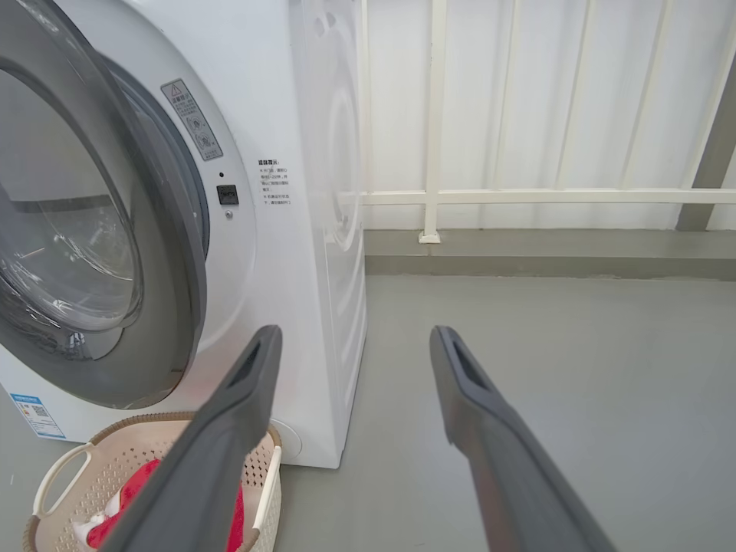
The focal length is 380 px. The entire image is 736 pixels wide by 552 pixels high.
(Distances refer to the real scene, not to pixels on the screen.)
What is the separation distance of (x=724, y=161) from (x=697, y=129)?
0.132 metres

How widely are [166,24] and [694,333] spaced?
109.5 centimetres

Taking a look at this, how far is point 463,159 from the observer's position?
3.825ft

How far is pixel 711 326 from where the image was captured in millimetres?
869

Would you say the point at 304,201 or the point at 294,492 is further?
the point at 294,492

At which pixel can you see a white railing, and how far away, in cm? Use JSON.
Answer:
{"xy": [543, 195], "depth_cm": 112.5}

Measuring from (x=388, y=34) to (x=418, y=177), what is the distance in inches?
15.81

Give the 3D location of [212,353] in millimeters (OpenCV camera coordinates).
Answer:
(-204, 102, 479)

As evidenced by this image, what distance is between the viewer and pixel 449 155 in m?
1.163

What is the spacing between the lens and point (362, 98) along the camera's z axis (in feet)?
3.568

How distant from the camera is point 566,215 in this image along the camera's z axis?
4.107 ft

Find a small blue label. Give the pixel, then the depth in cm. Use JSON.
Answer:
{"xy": [37, 415], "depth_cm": 59.6}

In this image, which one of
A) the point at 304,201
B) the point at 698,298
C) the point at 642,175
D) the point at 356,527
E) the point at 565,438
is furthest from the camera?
the point at 642,175

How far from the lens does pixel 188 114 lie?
0.362 meters

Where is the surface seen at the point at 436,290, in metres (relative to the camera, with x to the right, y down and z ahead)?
(0.189, 0.039, 1.077)

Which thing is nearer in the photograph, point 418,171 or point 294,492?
point 294,492

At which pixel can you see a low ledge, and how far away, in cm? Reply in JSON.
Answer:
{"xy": [583, 257], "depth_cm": 108.7}

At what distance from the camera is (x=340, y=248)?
53.0 centimetres

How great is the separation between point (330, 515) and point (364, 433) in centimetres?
14.7

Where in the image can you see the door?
(39, 208)

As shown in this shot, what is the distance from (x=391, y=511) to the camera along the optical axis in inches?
20.61
